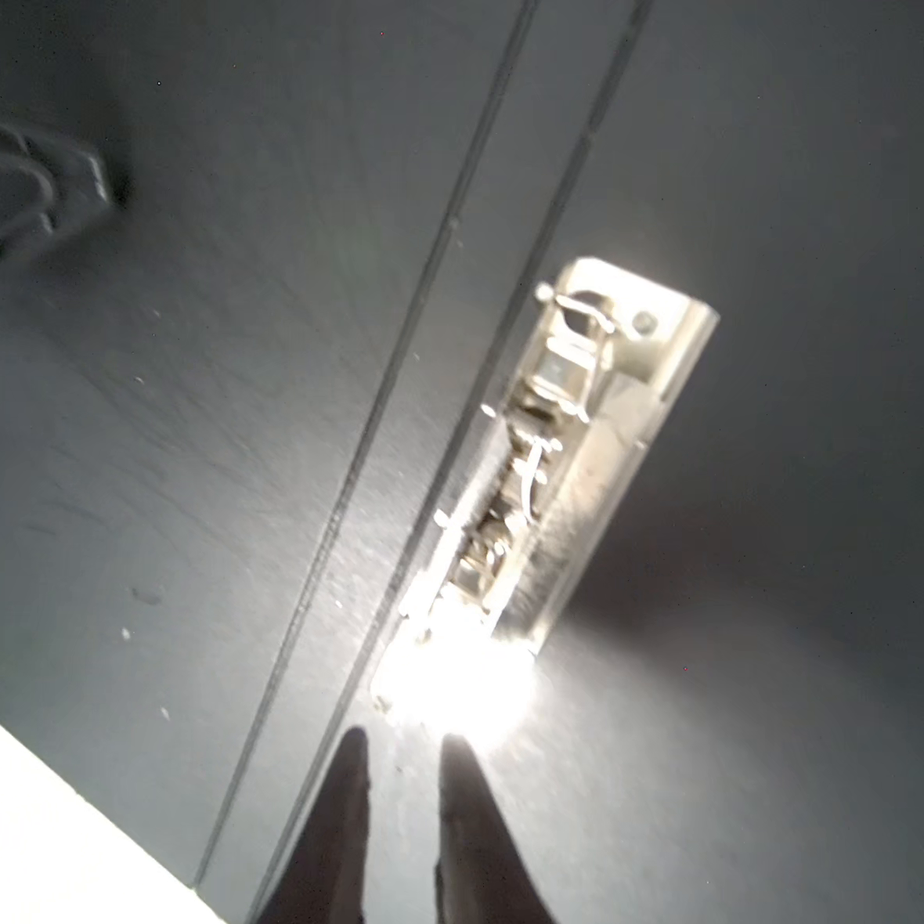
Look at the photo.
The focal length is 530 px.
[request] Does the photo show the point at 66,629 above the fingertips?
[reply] Yes.
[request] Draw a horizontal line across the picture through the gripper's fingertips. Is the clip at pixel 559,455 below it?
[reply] No.
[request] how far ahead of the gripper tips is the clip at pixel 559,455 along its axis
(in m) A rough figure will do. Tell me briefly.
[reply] Estimated 0.03 m.
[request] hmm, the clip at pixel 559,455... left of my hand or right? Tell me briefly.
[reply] Should be right.
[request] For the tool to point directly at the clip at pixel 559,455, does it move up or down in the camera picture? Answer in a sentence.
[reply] It has to go up to point at the clip at pixel 559,455.
